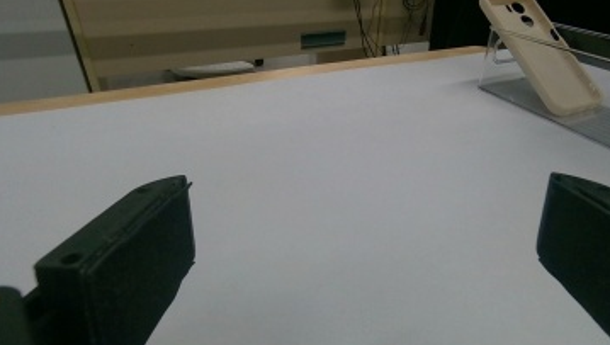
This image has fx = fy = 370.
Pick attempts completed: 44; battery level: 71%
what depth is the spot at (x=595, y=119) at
roughly 36.1cm
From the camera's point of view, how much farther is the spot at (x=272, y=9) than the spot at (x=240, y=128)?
roughly 108.2cm
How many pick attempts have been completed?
44 pick attempts have been completed.
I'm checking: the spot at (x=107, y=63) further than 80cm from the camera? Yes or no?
yes
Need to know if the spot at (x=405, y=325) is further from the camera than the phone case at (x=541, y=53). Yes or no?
no
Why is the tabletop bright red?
It isn't red; it's a pale whitish grey.
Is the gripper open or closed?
The gripper is open, with its two jaws well apart.
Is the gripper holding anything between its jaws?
No, nothing is between them.
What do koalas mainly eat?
Eucalyptus leaves.
